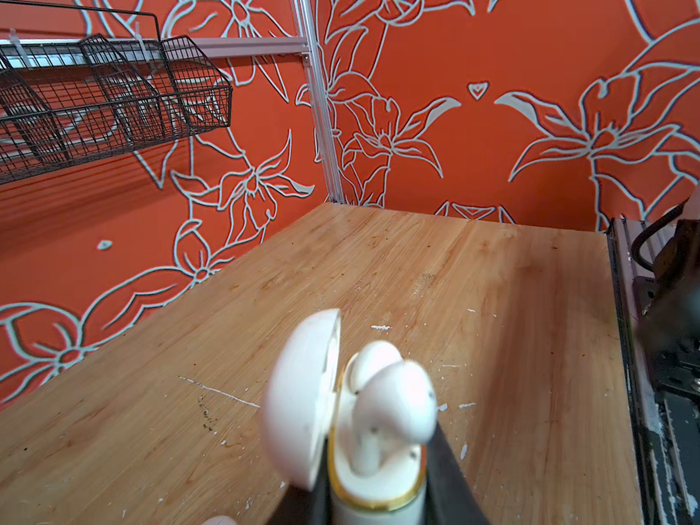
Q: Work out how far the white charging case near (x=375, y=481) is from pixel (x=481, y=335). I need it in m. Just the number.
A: 0.374
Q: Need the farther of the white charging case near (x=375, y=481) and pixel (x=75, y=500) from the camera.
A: pixel (x=75, y=500)
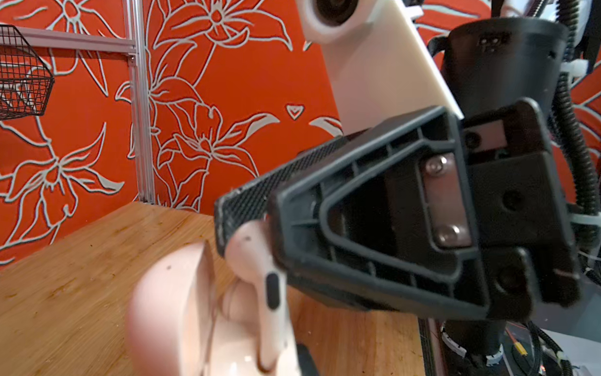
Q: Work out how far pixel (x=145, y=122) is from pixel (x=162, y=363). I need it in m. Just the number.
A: 0.931
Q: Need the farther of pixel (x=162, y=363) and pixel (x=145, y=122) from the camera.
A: pixel (x=145, y=122)
